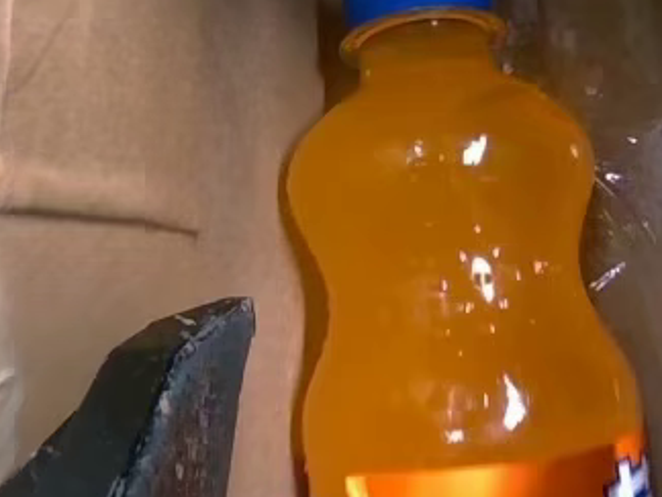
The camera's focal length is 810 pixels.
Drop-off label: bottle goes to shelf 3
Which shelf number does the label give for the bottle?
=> The label says the bottle goes to shelf 3.
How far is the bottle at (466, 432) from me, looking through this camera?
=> 12.4 cm
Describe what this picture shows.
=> A bottle of orange drink with a blue cap lies beside brown cardboard and clear plastic, with a dark gripper finger at the lower left.
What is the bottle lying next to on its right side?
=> Shiny, clear plastic wrapping is next to the bottle on its right.
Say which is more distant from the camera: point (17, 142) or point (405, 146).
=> Point (405, 146)
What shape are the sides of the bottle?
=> Curved, with a narrowed waist
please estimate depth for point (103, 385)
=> 7.4 cm
